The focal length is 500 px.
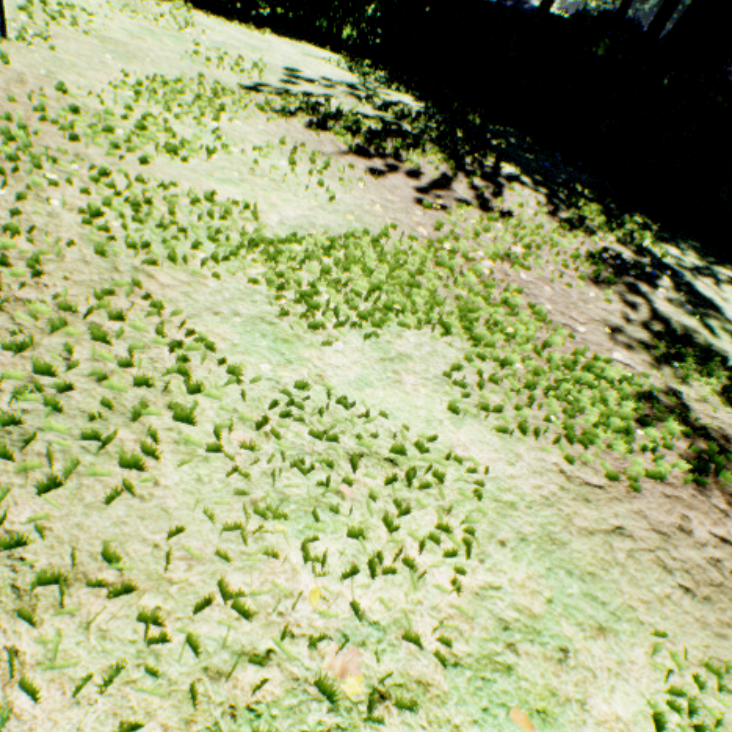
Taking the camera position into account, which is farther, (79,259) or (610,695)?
(79,259)

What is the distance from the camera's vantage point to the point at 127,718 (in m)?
1.55

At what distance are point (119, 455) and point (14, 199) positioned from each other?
2638 mm

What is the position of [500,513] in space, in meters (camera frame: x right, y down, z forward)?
(0.77, 0.85, 2.86)

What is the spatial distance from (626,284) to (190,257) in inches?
204

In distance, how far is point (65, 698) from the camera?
1537 mm

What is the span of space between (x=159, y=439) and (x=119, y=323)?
3.27ft

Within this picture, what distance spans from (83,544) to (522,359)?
3385 mm

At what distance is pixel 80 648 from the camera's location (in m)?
1.67

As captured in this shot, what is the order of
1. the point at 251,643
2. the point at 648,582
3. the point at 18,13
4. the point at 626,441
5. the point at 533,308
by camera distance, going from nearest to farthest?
the point at 251,643 < the point at 648,582 < the point at 626,441 < the point at 533,308 < the point at 18,13

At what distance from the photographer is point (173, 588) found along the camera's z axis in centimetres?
195

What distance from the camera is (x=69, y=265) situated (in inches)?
132

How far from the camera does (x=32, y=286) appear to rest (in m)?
3.09

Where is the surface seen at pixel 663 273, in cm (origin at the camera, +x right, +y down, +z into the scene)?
(411, -126, 722)

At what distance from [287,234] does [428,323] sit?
153 cm

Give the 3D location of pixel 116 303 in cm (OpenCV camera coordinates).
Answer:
(-163, -40, 324)

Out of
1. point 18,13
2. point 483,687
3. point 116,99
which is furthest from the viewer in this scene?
point 18,13

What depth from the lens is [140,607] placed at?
1845 millimetres

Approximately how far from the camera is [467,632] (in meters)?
2.23

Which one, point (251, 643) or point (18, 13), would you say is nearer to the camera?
point (251, 643)

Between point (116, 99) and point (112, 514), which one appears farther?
point (116, 99)

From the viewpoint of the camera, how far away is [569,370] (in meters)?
4.25

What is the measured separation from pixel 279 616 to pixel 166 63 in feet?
30.9
